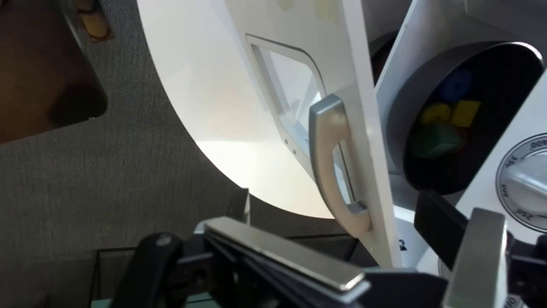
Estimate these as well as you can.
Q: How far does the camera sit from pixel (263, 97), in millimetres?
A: approx. 533 mm
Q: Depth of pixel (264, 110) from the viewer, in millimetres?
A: approx. 546 mm
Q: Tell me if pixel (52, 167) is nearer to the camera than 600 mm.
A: nope
